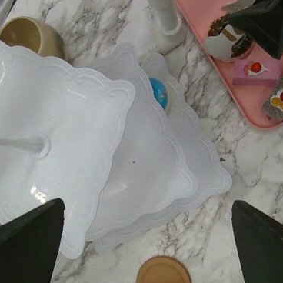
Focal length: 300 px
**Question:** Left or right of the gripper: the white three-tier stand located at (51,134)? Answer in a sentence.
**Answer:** To line up with the white three-tier stand located at (51,134), the gripper must shift left.

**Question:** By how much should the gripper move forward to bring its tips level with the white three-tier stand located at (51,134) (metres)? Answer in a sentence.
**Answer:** Along the tool axis, the white three-tier stand located at (51,134) sits beyond the tool tip by 0.11 metres.

